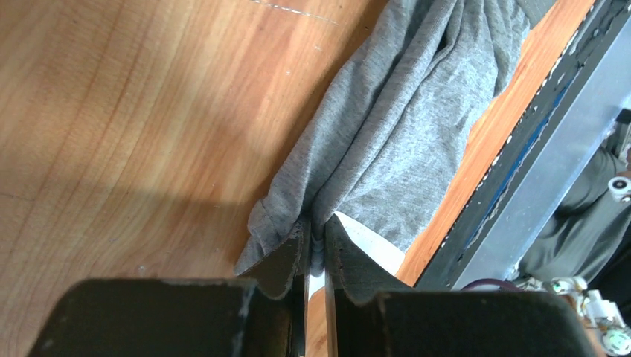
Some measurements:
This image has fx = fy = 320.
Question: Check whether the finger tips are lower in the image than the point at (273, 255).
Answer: no

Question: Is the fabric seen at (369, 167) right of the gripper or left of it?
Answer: right

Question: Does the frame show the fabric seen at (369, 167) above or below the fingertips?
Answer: above

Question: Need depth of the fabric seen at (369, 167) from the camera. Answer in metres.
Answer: 0.140 metres

